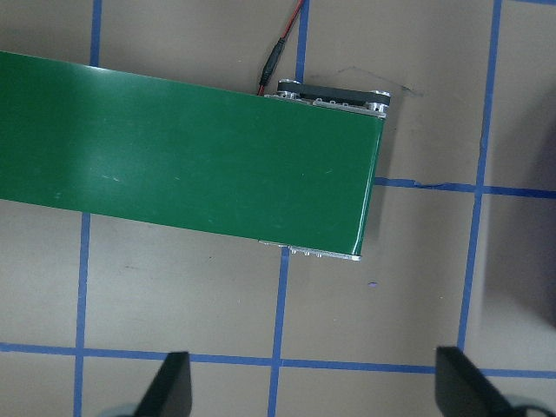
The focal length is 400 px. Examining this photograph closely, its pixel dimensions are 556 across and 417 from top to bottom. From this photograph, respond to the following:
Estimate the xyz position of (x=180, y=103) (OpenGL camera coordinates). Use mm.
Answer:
(-106, 105, -414)

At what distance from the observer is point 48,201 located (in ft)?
1.361

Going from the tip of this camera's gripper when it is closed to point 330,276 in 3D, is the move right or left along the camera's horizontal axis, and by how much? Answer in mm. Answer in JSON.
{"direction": "right", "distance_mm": 49}

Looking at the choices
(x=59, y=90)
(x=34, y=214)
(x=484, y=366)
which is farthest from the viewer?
(x=484, y=366)

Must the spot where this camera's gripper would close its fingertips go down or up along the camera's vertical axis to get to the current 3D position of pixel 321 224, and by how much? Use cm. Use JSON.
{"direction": "up", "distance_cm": 4.0}

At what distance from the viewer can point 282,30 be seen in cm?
47.9

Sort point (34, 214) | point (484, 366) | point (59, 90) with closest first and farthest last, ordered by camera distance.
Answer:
1. point (59, 90)
2. point (34, 214)
3. point (484, 366)

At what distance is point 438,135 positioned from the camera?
0.501 metres

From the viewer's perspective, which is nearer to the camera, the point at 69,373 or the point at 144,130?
the point at 144,130

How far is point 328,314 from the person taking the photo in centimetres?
51.2

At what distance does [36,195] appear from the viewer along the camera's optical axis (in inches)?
16.28

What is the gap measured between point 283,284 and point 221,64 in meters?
0.279

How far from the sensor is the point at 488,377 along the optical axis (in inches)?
20.91

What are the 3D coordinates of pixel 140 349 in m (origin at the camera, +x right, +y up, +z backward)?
(-0.179, -0.181, -0.503)

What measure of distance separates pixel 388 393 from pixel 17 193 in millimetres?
500

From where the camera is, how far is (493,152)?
0.506 metres

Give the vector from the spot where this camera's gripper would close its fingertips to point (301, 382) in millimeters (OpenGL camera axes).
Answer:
(13, -168, -358)

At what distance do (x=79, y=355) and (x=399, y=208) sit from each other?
1.449ft

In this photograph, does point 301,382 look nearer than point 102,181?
No

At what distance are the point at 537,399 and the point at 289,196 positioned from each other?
0.446 meters

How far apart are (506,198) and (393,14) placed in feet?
0.888

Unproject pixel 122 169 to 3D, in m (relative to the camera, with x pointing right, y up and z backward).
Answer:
(-0.166, 0.037, -0.416)

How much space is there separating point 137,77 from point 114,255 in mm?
217

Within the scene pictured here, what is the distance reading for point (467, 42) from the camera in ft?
1.617

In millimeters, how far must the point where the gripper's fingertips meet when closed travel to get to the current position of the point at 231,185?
282

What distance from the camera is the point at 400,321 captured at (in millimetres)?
518

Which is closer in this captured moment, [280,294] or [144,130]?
[144,130]
